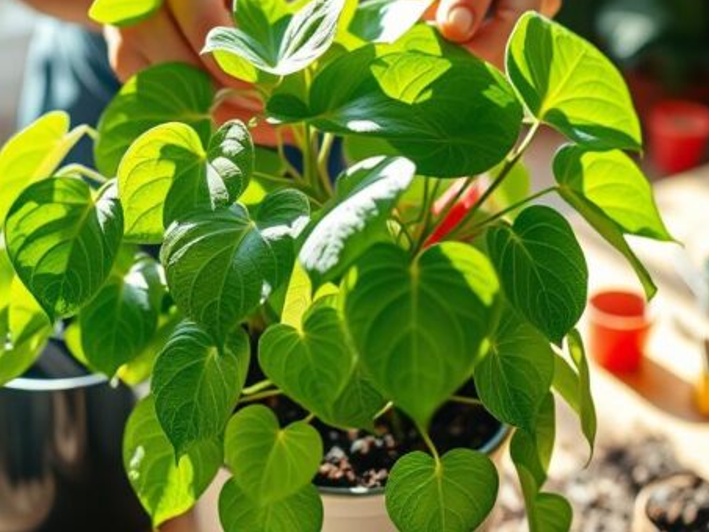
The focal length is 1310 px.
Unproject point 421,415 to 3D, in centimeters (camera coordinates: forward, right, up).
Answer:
(53, 3, -6)

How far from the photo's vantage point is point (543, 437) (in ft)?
2.48

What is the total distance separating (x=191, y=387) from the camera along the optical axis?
0.68 meters

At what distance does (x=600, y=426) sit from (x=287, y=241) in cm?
59

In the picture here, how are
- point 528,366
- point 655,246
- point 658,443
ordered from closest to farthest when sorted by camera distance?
point 528,366
point 658,443
point 655,246

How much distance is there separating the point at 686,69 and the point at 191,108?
6.61 ft

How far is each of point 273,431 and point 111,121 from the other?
0.73 feet

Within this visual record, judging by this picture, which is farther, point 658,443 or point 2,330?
point 658,443

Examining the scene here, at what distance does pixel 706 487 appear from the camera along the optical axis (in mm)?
1050

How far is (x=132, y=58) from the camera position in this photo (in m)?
0.93

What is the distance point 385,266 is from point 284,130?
28 cm

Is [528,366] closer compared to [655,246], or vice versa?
[528,366]

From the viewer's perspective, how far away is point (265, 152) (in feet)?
2.57

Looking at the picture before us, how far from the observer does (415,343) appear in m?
0.55

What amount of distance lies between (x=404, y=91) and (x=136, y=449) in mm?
254

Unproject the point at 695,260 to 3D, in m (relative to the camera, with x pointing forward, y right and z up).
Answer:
(1.38, 0.36, 0.01)

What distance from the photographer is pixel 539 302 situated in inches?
25.2

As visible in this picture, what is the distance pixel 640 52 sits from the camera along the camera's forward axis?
263cm

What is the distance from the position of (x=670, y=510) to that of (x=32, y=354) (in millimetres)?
511

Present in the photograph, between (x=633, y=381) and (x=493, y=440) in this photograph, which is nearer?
(x=493, y=440)

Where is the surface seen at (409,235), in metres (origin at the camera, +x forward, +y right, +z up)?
(0.69, 0.03, 0.02)

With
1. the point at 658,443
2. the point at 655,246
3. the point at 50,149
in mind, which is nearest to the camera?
the point at 50,149

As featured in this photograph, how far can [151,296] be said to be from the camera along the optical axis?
77cm
